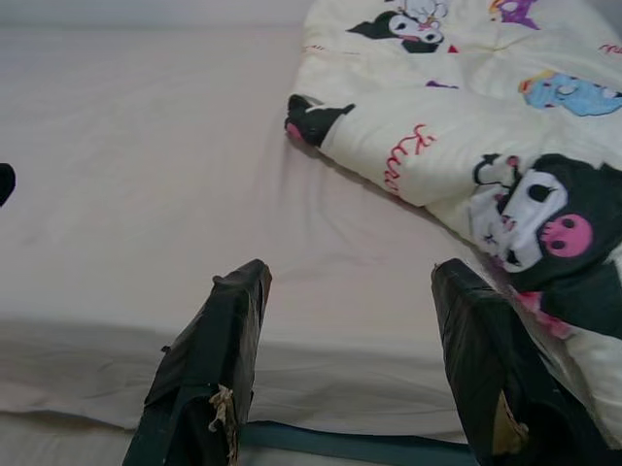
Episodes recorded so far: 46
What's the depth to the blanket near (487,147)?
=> 42.5 centimetres
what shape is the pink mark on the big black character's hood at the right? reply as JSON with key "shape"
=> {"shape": "skull"}
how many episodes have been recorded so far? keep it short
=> 46 episodes
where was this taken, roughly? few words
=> on a bed, by the look of it
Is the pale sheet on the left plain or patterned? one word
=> plain
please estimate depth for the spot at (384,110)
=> 52.1 centimetres
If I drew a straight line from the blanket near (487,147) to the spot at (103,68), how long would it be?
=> 86.5 centimetres
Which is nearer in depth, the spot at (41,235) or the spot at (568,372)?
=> The spot at (568,372)
